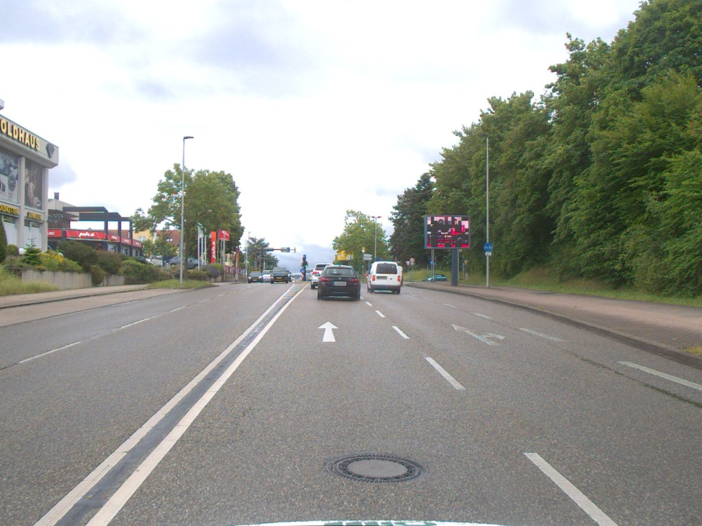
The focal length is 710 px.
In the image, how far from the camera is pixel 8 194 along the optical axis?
1932 inches

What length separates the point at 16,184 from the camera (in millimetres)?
50411

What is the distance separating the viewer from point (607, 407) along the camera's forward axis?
315 inches

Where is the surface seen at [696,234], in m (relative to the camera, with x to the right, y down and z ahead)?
(13.24, -1.05, 27.25)

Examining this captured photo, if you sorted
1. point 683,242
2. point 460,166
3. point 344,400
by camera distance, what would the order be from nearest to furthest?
point 344,400, point 683,242, point 460,166

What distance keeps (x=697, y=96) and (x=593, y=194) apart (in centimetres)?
738

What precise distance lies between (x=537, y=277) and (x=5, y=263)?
36025mm

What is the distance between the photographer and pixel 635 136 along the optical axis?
34134 mm

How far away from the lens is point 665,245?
31.2 metres

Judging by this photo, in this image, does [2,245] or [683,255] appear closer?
[683,255]

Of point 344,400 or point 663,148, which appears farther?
point 663,148

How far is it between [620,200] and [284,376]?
2846 centimetres

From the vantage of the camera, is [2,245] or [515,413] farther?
[2,245]

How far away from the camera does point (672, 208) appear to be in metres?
29.5

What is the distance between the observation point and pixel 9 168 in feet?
162

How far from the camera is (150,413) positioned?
731 centimetres

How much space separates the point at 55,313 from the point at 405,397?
697 inches

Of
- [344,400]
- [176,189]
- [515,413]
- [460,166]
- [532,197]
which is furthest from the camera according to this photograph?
[460,166]

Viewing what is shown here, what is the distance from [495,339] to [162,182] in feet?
136

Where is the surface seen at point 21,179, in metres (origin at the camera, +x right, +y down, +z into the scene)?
(-23.90, -5.74, 51.06)

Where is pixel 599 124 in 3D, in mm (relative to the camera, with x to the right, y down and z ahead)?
(12817, -6827, 36722)

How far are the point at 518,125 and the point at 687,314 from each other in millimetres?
34309

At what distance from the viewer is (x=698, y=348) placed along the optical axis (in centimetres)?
1260
